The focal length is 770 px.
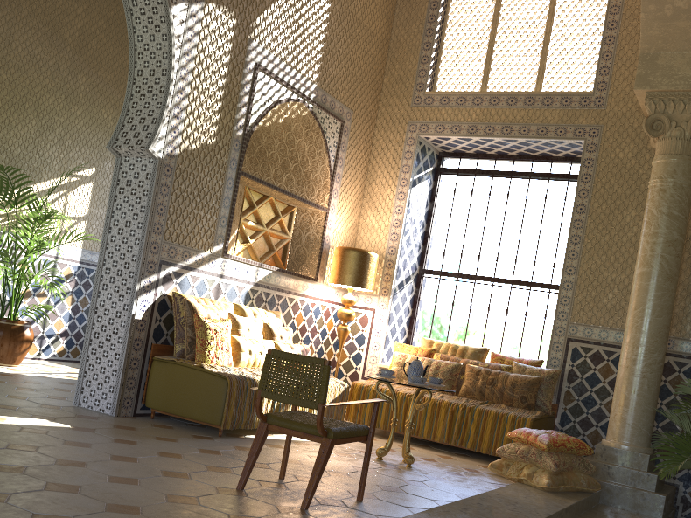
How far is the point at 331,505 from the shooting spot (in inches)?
248

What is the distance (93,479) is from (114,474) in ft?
0.91

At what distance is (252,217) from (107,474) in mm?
5953

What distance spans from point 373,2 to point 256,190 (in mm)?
4154

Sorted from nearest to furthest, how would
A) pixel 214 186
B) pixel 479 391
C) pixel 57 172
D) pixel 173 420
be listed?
pixel 173 420, pixel 214 186, pixel 479 391, pixel 57 172

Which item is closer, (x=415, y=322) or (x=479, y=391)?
(x=479, y=391)

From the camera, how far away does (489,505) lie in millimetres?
7445

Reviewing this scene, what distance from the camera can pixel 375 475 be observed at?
8031 millimetres

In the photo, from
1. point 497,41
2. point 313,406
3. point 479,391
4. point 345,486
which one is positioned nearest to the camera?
point 313,406

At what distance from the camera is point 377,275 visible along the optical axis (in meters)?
13.3

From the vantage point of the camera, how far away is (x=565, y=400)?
11446 mm

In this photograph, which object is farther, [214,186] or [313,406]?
[214,186]

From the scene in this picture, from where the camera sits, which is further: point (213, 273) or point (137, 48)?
point (213, 273)

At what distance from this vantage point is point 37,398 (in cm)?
950

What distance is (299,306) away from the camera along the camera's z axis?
12.3 m

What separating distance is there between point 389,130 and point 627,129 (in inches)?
157

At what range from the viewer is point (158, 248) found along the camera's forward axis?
948 centimetres

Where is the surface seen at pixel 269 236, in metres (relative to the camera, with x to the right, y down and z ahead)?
(-1.15, -0.34, 11.86)

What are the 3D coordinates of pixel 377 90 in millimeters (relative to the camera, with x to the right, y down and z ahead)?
(557, -2910, 13771)

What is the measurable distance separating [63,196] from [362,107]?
5736mm

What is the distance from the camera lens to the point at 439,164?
14189 mm

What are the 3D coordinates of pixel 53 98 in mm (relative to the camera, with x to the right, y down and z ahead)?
(-5159, -2825, 14130)

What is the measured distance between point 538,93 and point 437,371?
4690mm
